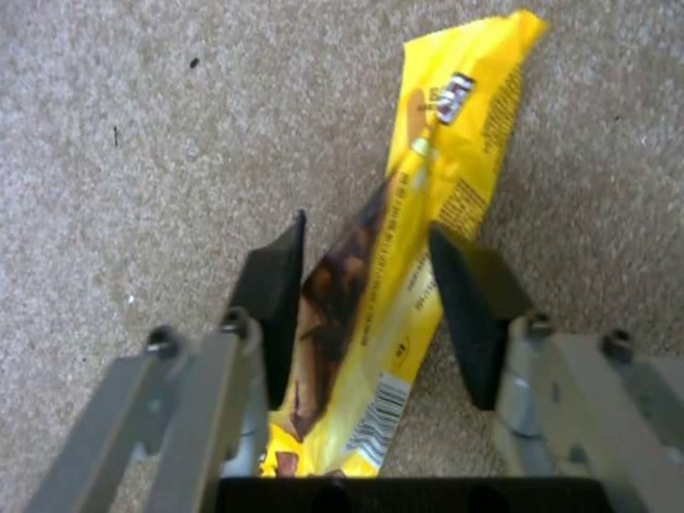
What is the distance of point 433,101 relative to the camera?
0.460 ft

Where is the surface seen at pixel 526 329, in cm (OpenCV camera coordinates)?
(4.5, 1.3, 8.4)

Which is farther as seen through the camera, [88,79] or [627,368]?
[88,79]

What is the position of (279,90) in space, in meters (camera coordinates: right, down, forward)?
(-0.031, -0.062, 0.172)

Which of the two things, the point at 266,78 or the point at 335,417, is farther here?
the point at 266,78

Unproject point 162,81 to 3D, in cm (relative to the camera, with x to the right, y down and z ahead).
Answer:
(-9.4, -6.8, 18.0)

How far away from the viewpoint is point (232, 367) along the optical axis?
0.07m

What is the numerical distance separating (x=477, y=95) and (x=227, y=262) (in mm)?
127

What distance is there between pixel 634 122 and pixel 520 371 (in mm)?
120

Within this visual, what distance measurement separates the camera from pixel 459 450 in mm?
155

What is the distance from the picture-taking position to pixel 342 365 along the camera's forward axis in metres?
0.13

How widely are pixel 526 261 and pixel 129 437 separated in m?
0.15

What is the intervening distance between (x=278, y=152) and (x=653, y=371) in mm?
150

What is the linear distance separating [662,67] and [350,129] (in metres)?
0.13

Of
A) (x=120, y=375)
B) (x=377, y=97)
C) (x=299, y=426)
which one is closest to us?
(x=120, y=375)

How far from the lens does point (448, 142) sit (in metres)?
0.14

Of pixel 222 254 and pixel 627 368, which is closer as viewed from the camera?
pixel 627 368

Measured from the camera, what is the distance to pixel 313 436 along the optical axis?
0.421 feet

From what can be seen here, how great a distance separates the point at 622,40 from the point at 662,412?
0.13 metres

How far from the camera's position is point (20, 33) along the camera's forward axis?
19.5 centimetres

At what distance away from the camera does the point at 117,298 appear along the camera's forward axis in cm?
18.1

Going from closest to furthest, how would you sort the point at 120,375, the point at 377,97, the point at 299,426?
the point at 120,375, the point at 299,426, the point at 377,97

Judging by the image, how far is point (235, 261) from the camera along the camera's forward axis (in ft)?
0.57
